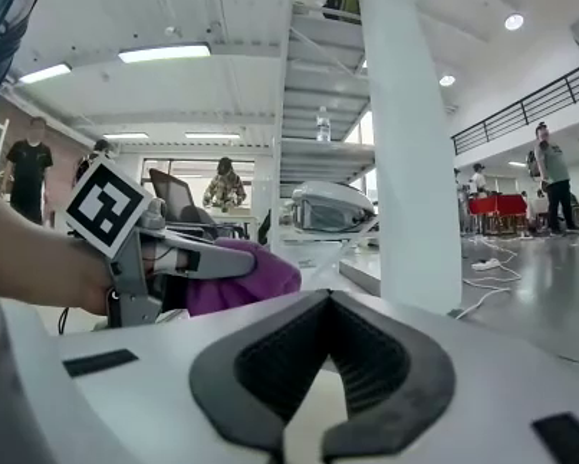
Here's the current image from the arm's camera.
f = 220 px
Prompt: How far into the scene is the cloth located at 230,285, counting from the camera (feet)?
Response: Depth: 0.8 ft.

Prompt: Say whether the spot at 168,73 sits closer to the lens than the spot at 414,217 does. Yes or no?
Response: no

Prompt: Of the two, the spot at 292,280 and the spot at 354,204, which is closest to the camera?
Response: It's the spot at 292,280.

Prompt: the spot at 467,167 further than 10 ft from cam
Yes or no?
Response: yes

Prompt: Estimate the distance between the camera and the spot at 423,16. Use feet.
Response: That's 9.0 ft.

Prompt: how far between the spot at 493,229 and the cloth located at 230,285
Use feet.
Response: It's about 15.4 ft.

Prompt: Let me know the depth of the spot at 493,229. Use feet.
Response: It's about 9.8 ft away.

